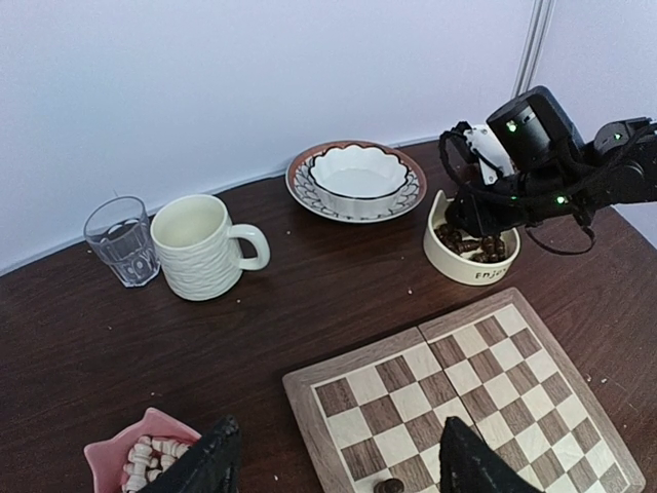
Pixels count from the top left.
The white mug at (203,269) appears at a camera distance of 35.0 cm.
The small white bowl at (359,180) appears at a camera distance of 51.8 cm.
The saucer at (302,187) appears at a camera distance of 48.3 cm.
distance from the saucer at (302,187) to the white mug at (203,269) is roughly 19.7 cm
